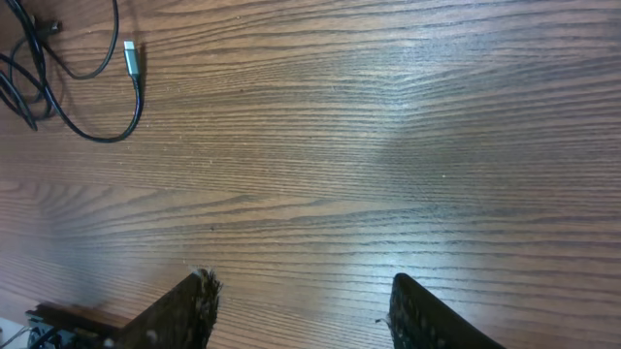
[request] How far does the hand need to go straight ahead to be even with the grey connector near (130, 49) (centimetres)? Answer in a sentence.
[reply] Counting only the direction the gripper points, the grey connector near (130, 49) is ahead of the jaw tips by 22.8 centimetres.
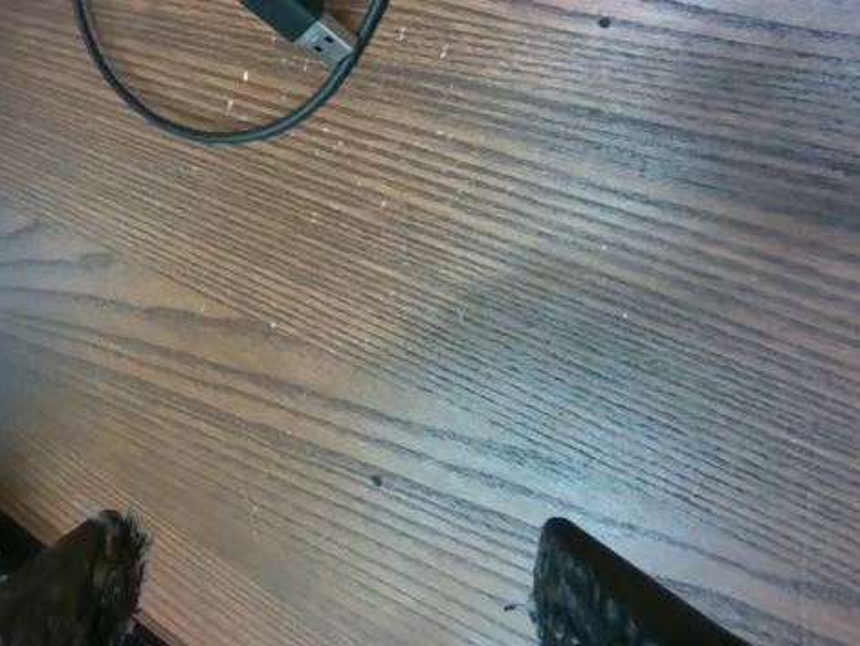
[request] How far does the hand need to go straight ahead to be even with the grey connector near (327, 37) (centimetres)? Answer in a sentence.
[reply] Counting only the direction the gripper points, the grey connector near (327, 37) is ahead of the jaw tips by 10.3 centimetres.
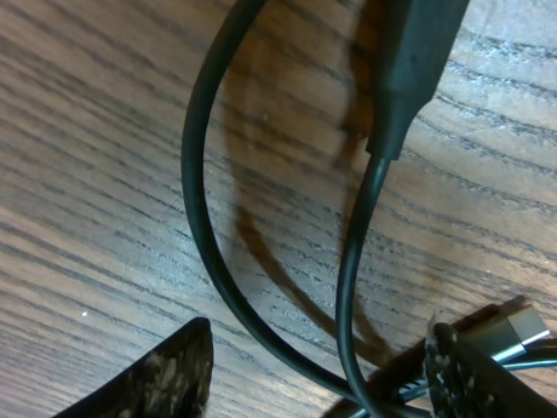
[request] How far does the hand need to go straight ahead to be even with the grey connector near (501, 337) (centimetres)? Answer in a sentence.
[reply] Counting only the direction the gripper points, the grey connector near (501, 337) is ahead of the jaw tips by 0.9 centimetres.
